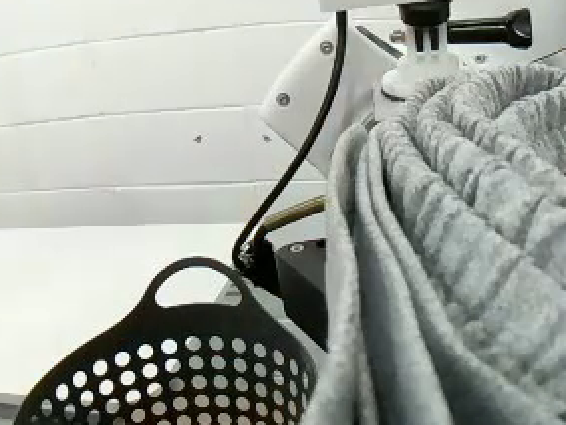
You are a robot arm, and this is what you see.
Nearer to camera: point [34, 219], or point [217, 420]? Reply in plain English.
Point [217, 420] is nearer.
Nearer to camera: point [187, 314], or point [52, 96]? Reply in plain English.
Point [187, 314] is nearer.
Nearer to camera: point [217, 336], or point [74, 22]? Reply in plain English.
Point [217, 336] is nearer.
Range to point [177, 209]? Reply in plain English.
About 1.8 m from the camera.
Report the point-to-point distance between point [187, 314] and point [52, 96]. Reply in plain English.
Close to 1.3 m.
